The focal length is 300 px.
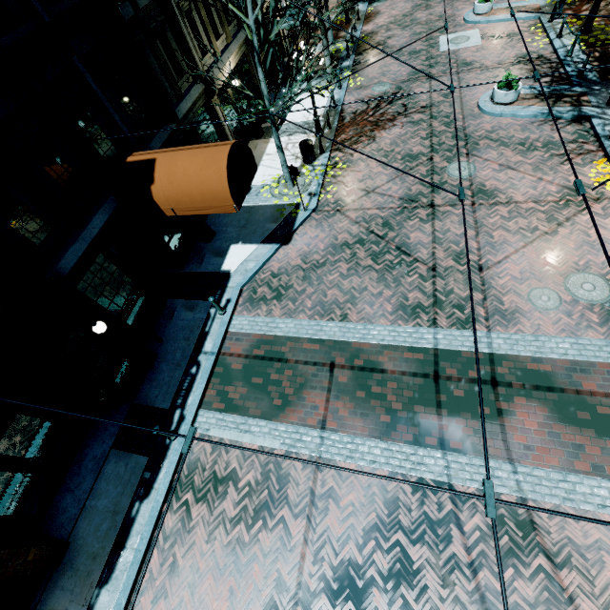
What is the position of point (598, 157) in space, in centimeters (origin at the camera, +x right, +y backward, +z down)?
(1004, -1045, -504)

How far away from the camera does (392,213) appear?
442 inches

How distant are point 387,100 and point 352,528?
1791 cm

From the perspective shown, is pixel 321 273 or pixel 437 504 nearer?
pixel 437 504

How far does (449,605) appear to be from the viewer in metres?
5.59

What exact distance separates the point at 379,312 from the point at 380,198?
509 cm

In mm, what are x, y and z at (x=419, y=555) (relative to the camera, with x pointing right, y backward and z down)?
(2277, -6047, 4960)

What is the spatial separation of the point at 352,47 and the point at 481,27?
7454 mm

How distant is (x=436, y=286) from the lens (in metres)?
9.19

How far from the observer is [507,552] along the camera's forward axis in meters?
5.79

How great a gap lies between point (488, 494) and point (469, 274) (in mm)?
2112

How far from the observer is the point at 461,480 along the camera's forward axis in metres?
6.54

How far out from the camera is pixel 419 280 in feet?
30.9

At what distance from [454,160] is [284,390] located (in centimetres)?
1089

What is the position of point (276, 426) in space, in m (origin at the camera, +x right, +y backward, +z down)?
(-0.74, -8.02, 3.20)

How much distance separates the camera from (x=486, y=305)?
8.52 m

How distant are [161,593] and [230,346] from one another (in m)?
5.88

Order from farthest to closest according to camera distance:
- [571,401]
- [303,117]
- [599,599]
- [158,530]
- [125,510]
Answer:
1. [303,117]
2. [125,510]
3. [571,401]
4. [599,599]
5. [158,530]

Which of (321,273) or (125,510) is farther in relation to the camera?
(321,273)

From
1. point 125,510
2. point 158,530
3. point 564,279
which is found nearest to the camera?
point 158,530

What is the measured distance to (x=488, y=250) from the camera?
9461mm

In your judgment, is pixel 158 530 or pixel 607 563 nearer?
pixel 158 530

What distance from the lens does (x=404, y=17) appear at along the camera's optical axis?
20.7m
